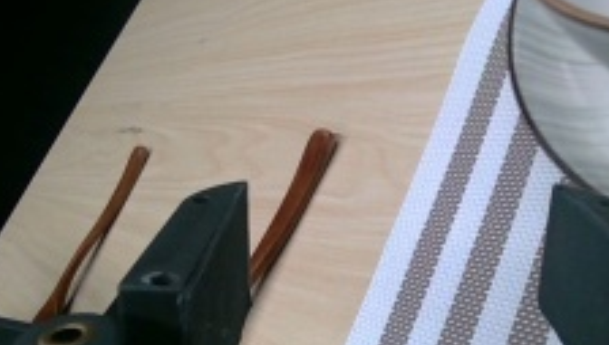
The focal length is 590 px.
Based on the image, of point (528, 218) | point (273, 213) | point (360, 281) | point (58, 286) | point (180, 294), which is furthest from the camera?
point (58, 286)

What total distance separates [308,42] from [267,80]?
0.111ft

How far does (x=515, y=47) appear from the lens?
0.17 meters

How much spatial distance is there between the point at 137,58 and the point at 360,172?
369 mm

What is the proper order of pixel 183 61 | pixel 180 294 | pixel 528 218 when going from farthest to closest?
pixel 183 61 > pixel 528 218 > pixel 180 294

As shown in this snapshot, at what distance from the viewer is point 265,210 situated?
28.5 centimetres

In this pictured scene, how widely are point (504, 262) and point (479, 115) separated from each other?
6.2 centimetres

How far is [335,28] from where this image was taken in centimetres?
32.4

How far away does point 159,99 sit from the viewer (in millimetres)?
460

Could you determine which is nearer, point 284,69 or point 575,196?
point 575,196

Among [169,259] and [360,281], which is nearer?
[169,259]

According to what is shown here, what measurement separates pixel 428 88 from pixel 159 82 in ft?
0.95

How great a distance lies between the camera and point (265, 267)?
25.5 cm

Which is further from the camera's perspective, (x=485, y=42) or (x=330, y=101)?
(x=330, y=101)

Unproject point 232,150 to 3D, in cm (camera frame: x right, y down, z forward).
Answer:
(-4.0, -1.2, 33.7)

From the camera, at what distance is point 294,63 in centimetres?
33.7

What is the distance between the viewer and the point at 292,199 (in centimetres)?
26.4

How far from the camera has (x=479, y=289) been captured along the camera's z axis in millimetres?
179

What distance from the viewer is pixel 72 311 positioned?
380 millimetres

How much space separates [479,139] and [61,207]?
1.283 feet

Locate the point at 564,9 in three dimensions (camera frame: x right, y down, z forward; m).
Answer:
(0.049, -0.031, 0.110)

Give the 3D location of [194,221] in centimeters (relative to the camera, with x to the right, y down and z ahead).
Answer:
(-1.6, 0.7, 8.9)

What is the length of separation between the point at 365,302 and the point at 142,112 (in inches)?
12.43
